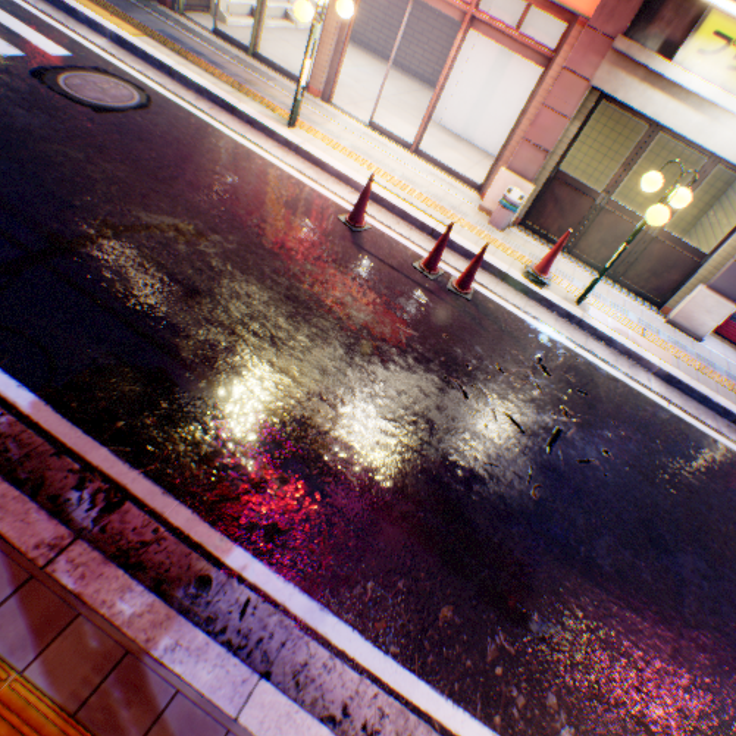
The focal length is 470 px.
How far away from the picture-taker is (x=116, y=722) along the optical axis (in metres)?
2.60

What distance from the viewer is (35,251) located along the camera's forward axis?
4689 mm

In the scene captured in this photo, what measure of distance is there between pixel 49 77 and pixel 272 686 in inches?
330

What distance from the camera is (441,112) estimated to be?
11185 millimetres

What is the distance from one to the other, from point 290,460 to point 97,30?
9213mm

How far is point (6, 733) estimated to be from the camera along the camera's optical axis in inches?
96.8

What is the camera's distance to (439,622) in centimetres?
365

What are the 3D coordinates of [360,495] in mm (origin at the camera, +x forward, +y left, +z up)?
(4119, 47, -1072)

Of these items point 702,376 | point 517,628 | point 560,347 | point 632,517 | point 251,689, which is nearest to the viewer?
point 251,689

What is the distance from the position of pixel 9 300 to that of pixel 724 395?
922 centimetres

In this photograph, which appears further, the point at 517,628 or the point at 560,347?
the point at 560,347

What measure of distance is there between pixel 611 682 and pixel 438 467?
6.93 ft

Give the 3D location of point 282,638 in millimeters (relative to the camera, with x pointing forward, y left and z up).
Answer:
(3247, 540, -1742)

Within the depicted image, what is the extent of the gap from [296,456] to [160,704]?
1845 mm

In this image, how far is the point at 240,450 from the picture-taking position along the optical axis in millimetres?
4030

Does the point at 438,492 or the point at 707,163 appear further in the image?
the point at 707,163

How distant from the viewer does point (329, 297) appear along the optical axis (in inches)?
226

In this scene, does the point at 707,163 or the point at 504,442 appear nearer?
the point at 504,442

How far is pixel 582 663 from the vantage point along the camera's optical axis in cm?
380

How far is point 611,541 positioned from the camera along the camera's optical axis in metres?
4.70

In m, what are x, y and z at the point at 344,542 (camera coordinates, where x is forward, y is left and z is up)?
(3.81, 0.17, -1.35)

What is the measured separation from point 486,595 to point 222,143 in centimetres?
722

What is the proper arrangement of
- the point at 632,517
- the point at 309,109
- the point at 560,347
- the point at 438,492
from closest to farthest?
the point at 438,492 < the point at 632,517 < the point at 560,347 < the point at 309,109
